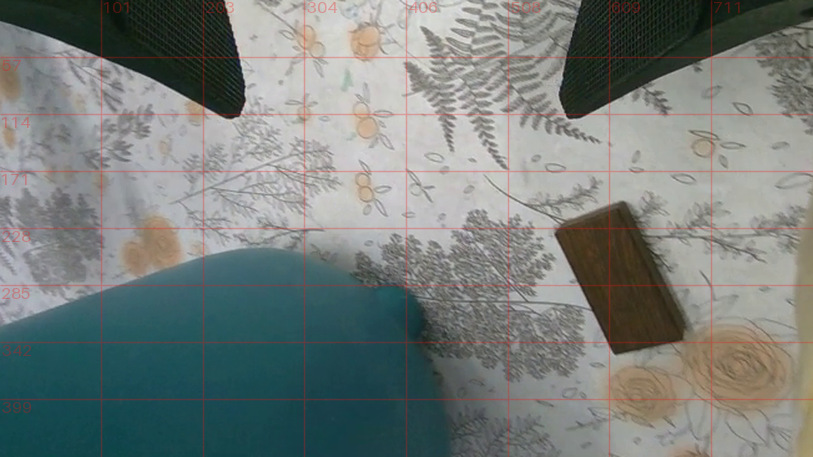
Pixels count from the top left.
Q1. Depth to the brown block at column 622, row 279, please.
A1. Looks like 22.0 cm.

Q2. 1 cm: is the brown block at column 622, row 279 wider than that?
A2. Yes.

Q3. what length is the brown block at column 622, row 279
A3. Approximately 6.1 cm.

